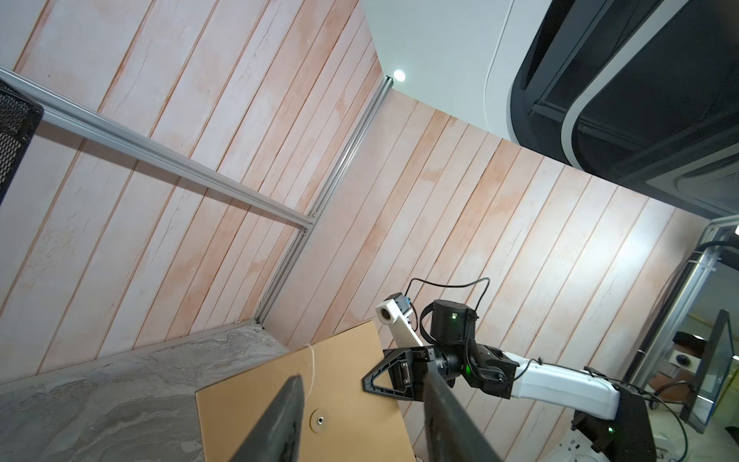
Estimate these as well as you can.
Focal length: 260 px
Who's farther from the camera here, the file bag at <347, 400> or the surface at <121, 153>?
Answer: the surface at <121, 153>
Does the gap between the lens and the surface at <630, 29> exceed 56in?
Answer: yes
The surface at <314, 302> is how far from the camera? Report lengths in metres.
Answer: 0.914m
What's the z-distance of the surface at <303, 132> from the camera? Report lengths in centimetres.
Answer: 72.8cm
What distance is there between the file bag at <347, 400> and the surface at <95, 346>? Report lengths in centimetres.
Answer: 50.4cm
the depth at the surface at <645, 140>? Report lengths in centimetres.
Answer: 219.0cm
